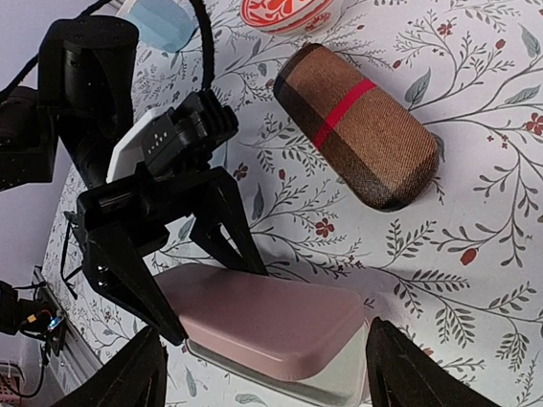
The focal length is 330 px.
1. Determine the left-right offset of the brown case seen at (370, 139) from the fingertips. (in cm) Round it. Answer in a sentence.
The lateral move that lines the hand up with the brown case seen at (370, 139) is 6 centimeters to the right.
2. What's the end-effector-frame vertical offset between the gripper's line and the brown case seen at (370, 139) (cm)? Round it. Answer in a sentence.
In the tool frame, the up-or-down offset from the tool line to the brown case seen at (370, 139) is 3 centimeters up.
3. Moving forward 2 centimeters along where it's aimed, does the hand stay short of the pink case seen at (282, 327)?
yes
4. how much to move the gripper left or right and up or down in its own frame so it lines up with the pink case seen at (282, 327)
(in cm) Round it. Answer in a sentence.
The sideways and vertical offset from the gripper's axis to the pink case seen at (282, 327) is 1 centimeter to the right and 4 centimeters down.
